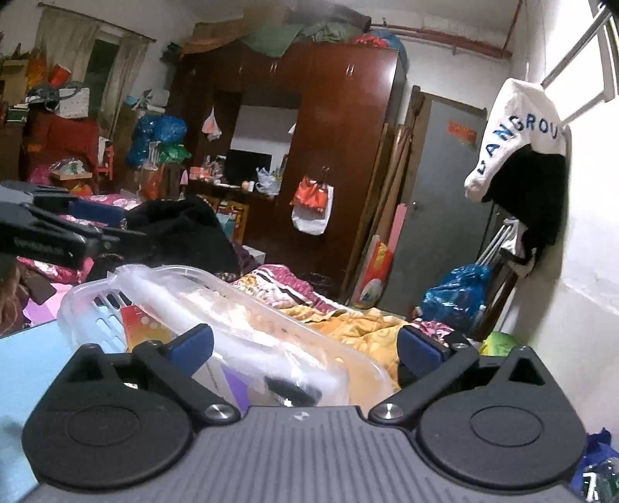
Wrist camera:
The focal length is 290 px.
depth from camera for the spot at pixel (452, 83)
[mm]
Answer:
About 2226 millimetres.
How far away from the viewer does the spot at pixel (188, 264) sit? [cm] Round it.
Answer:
About 123 centimetres.
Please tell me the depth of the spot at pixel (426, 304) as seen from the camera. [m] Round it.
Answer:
About 1.34 metres.
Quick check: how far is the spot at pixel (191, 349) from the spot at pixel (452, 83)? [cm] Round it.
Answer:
About 316 centimetres.
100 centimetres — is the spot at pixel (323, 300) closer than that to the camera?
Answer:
Nope.
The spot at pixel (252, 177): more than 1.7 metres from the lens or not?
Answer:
Yep.
